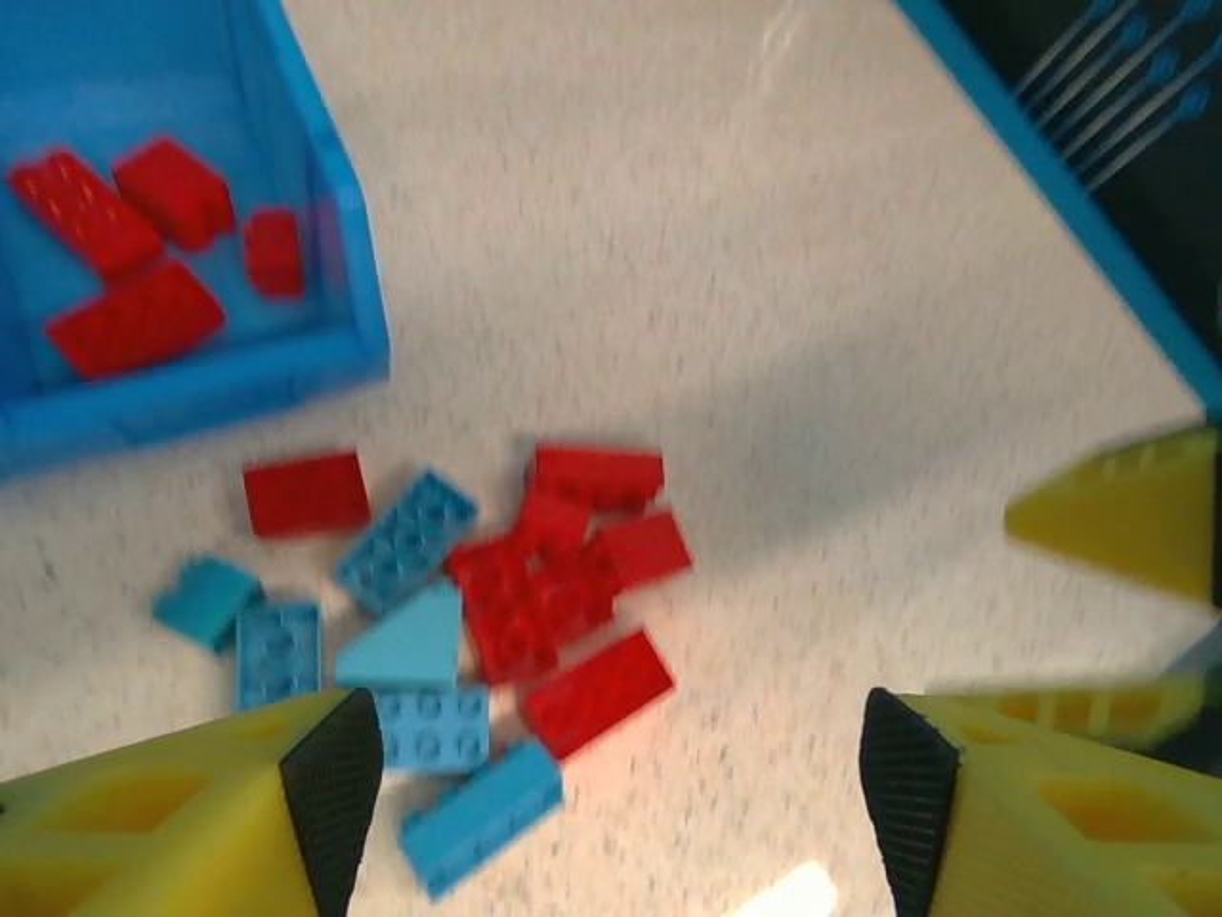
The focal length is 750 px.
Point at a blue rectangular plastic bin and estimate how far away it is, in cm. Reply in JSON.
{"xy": [104, 77], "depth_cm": 38.5}
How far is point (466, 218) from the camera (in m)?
0.432
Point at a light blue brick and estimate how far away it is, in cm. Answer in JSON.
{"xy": [277, 635], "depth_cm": 29.7}
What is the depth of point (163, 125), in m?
0.392
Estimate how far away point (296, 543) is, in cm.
33.3
